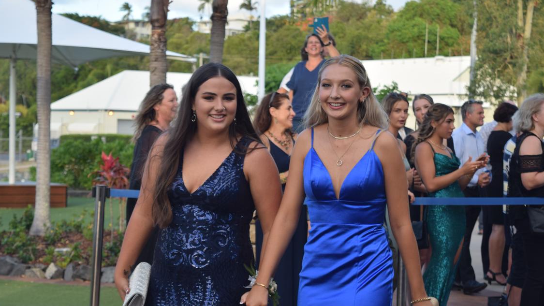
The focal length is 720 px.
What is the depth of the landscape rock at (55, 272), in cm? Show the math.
Edges: (44, 272), (63, 272)
Physical span ≈ 23.3 cm
Apparent span = 63 − 44 = 19 px
Depth = focal length × physical span / apparent span = 720 × 23.3 / 19 = 882.9 cm
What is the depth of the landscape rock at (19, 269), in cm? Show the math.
Edges: (9, 274), (29, 266)
Physical span ≈ 27.3 cm
Apparent span = √((29 − 9)² + (274 − 266)²) = 22 px
Depth = focal length × physical span / apparent span = 720 × 27.3 / 22 = 893.5 cm
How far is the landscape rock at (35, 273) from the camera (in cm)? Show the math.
Edges: (24, 272), (44, 273)
Physical span ≈ 24.9 cm
Apparent span = √((44 − 24)² + (273 − 272)²) = 20 px
Depth = focal length × physical span / apparent span = 720 × 24.9 / 20 = 896.4 cm
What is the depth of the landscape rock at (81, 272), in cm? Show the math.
Edges: (73, 272), (91, 272)
Physical span ≈ 22.5 cm
Apparent span = 91 − 73 = 18 px
Depth = focal length × physical span / apparent span = 720 × 22.5 / 18 = 900.0 cm
